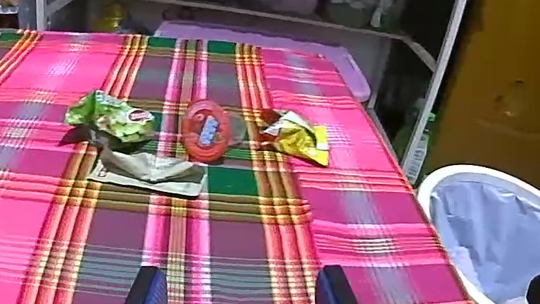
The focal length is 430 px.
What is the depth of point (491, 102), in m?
1.17
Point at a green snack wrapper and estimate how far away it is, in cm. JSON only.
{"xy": [102, 111], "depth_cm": 31.2}
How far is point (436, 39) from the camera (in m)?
1.12
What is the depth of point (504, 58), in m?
1.09
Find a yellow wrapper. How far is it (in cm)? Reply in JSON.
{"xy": [293, 137], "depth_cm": 35.1}
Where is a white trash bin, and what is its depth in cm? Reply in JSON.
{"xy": [501, 232], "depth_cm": 45.2}
